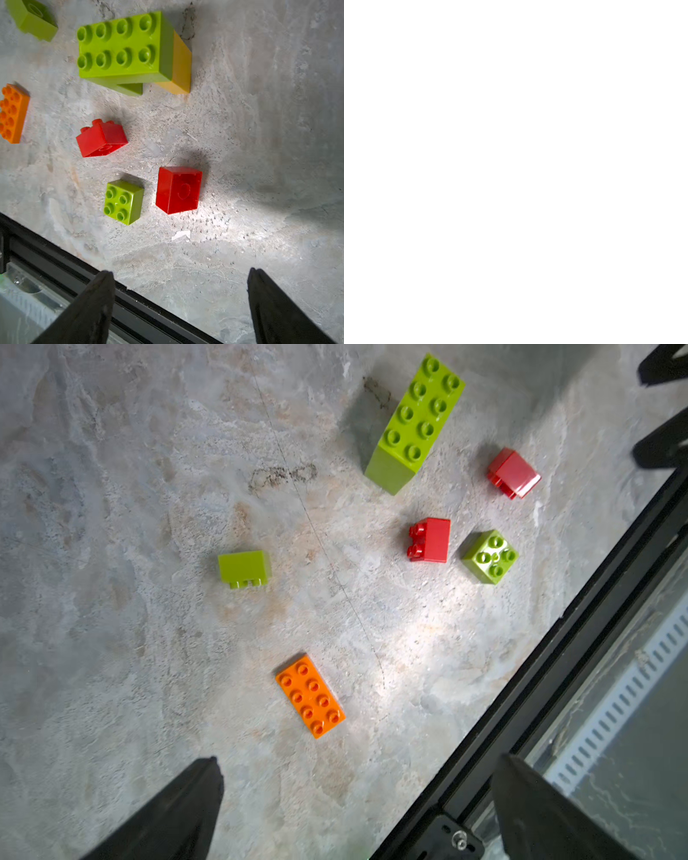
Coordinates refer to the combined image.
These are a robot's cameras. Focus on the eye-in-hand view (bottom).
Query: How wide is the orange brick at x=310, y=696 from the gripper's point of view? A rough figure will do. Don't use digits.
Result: three centimetres
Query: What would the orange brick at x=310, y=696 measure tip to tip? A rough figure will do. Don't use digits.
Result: seven centimetres
